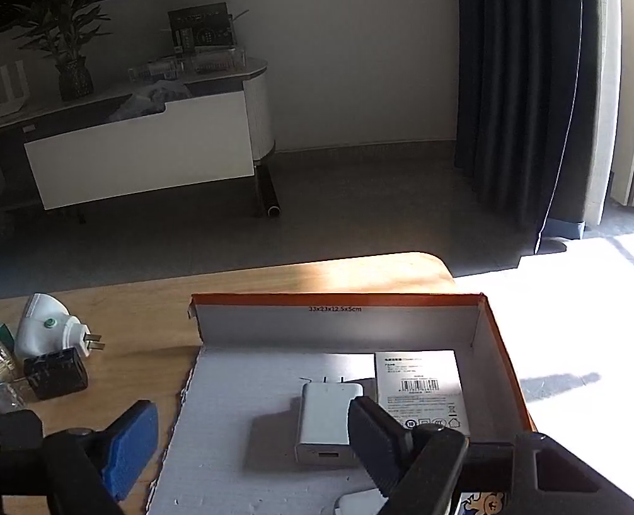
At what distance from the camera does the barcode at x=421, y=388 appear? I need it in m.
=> Roughly 0.284 m from the viewpoint.
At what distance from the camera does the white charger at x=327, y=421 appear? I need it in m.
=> Roughly 0.266 m from the viewpoint.
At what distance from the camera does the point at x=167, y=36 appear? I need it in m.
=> Roughly 1.322 m from the viewpoint.
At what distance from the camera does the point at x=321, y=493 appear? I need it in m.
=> Roughly 0.250 m from the viewpoint.
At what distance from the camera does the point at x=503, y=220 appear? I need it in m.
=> Roughly 1.297 m from the viewpoint.
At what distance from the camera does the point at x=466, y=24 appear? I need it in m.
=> Roughly 1.288 m from the viewpoint.
